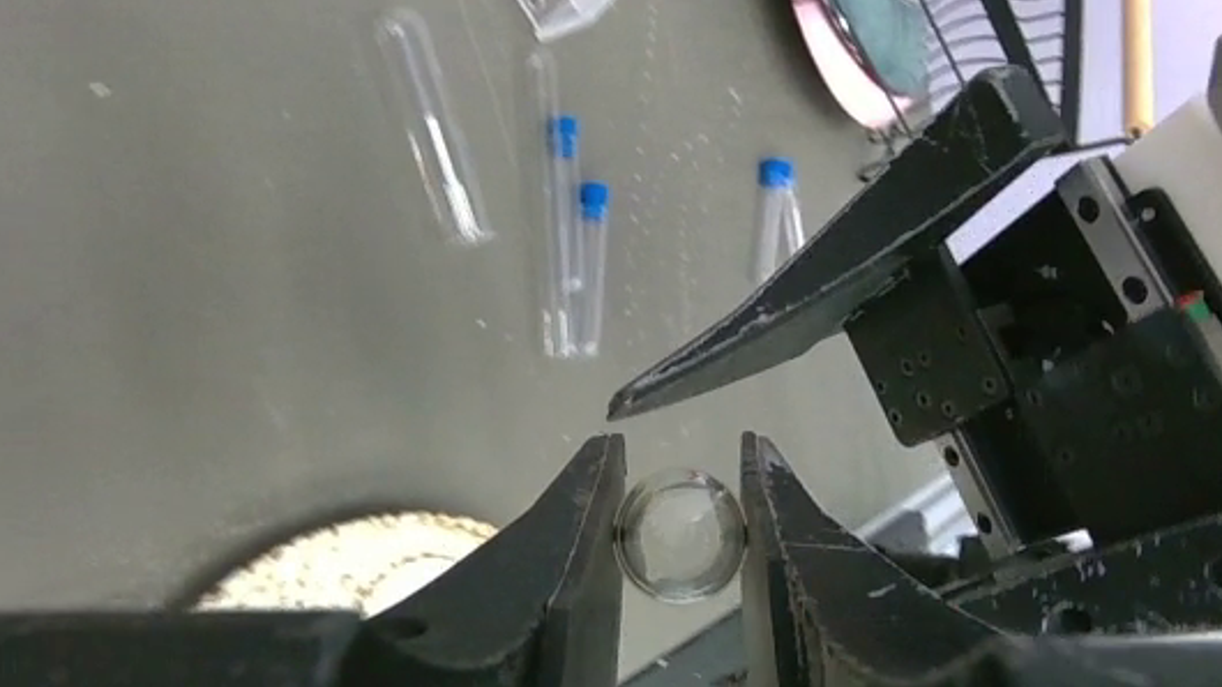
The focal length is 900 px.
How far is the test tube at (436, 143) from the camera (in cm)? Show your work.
Real size ≈ 10.2 cm
Endpoints: (392, 9), (470, 243)
Size in the image = sqrt((470 - 392)^2 + (243 - 9)^2) = 247 px
Distance = focal length * real size / size in the image = 900 * 10.2 / 247 = 37.2 cm
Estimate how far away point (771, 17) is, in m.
0.613
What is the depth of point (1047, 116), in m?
0.185
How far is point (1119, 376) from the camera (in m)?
0.188
